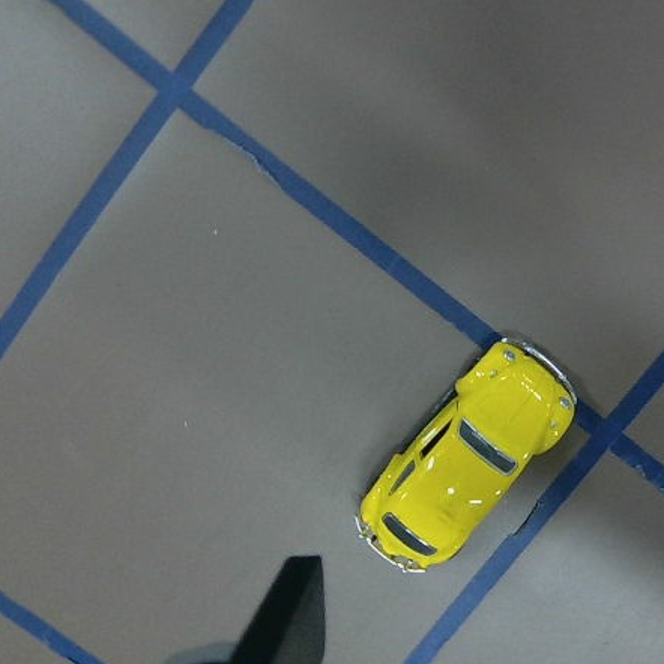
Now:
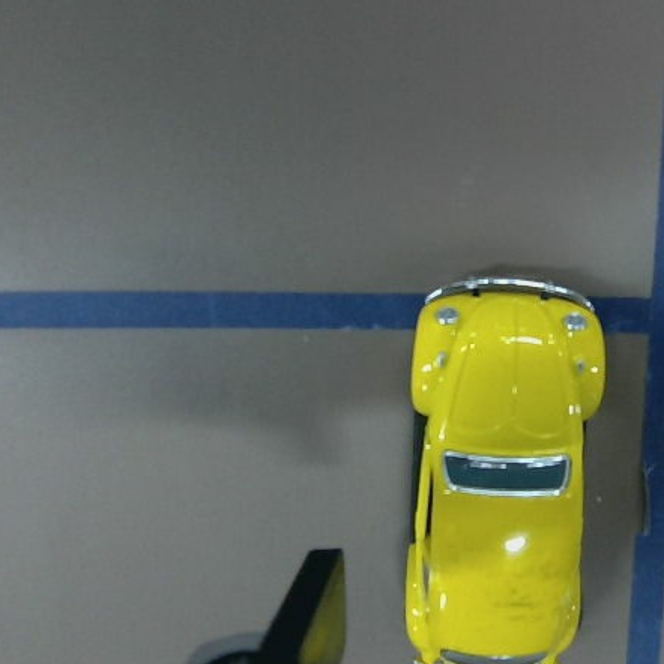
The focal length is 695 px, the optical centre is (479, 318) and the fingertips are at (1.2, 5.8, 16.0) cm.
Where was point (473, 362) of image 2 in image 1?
[505, 387]
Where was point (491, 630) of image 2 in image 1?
[425, 517]
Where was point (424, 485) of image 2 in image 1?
[435, 426]
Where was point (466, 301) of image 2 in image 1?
[521, 354]
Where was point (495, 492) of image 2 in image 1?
[476, 453]
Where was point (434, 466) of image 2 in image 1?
[453, 420]
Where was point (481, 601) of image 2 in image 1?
[432, 499]
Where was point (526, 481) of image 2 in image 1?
[492, 458]
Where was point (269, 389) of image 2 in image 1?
[388, 325]
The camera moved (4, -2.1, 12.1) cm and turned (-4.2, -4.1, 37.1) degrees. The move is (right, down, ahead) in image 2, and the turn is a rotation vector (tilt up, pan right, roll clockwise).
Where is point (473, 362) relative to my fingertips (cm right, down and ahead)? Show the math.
Match in image 1: (505, 387)
Lens distortion: small
Without the rotation = (505, 387) rotated by (4.2, 4.1, -37.1) degrees = (572, 294)
Disparity in x = 572 − 473 = 99 px
Pixels from centre = 572 − 479 = 93 px
Depth = (focal length × move right − pixels from centre × move ahead) / disparity = (695 × 4 − 93 × 12.1) / 99 = (2780 − 1125.3) / 99 = 1654.7 / 99 = 16.7 cm
Right of the camera = (x − centre x) × depth / focal length = (473 − 479) × 16.7 / 695 = -0.1 cm
Down from the camera = (y − centre y) × depth / focal length = (362 − 318) × 16.7 / 695 = 1.1 cm
Offset = (right, down, depth) − fingertips = (-0.1, 1.1, 16.7) − (1.2, 5.8, 16.0) = (-1.3, -4.7, 0.7) cm
Between the fingers? no
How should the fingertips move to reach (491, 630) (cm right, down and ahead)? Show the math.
Match in image 1: (425, 517)
Lens distortion: small
Without the rotation = (425, 517) rotated by (4.2, 4.1, -37.1) degrees = (585, 444)
Disparity in y = 444 − 630 = -186 px
Pixels from centre = 444 − 318 = 126 px
Depth = (focal length × move down − pixels from centre × move ahead) / disparity = (695 × (-2.1) − 126 × 12.1) / (-186) = (-1459.5 − 1524.6) / (-186) = -2984.1 / (-186) = 16.0 cm
Right of the camera = (x − centre x) × depth / focal length = (491 − 479) × 16.0 / 695 = 0.3 cm
Down from the camera = (y − centre y) × depth / focal length = (630 − 318) × 16.0 / 695 = 7.2 cm
Offset = (right, down, depth) − fingertips = (0.3, 7.2, 16.0) − (1.2, 5.8, 16.0) = (-0.9, 1.4, 0.0) cm
Between the fingers? maybe
